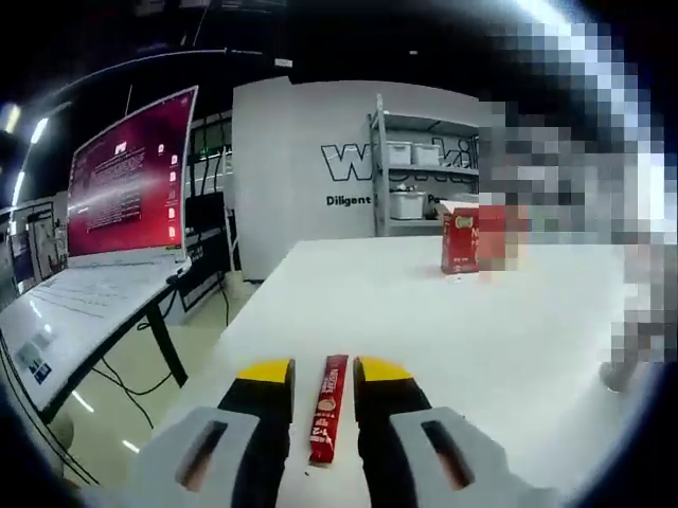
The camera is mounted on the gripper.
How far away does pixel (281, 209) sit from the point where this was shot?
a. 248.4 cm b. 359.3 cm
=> a.
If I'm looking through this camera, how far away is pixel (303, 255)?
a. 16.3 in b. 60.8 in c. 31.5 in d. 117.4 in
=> c.
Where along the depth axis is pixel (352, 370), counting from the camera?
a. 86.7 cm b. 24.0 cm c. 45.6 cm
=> b.
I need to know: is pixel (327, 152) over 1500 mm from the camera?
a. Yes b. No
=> a.
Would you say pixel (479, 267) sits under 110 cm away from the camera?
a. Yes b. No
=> a.
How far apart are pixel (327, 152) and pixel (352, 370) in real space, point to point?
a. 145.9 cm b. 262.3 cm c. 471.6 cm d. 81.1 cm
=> b.
